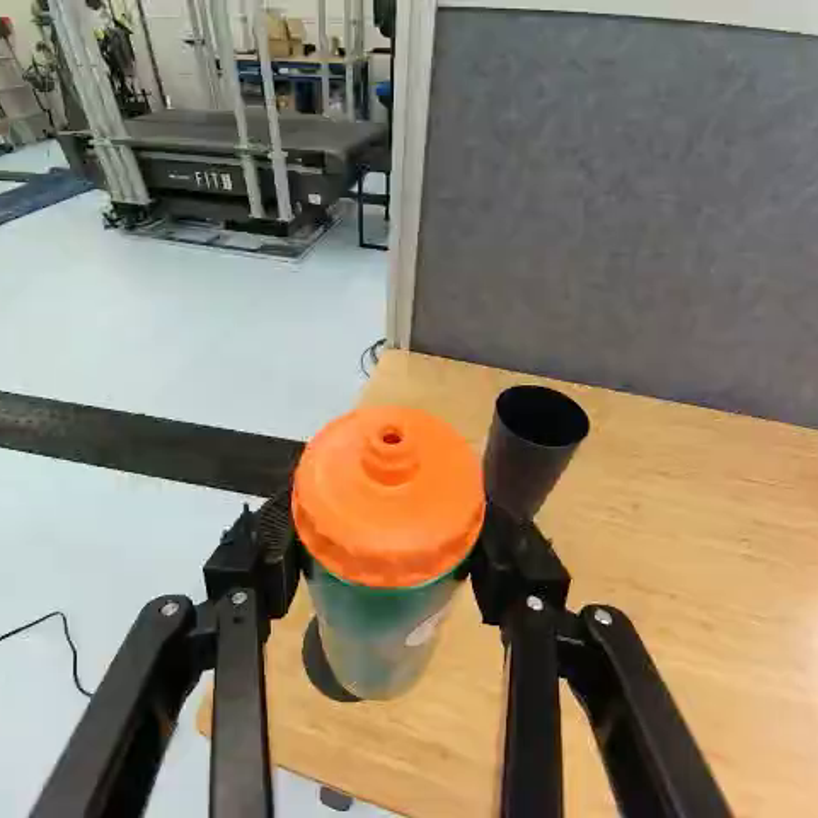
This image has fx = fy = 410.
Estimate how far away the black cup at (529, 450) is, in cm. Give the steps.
True size: about 8.0 cm
Opposite edges: (491, 426), (563, 471)
Apparent size = sqrt((563 - 491)^2 + (471 - 426)^2) = 85 px
Distance = focal length * true size / apparent size = 410 * 8.0 / 85 = 38.6 cm
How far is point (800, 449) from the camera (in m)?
0.59
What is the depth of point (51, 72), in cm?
514.1
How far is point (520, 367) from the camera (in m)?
0.73
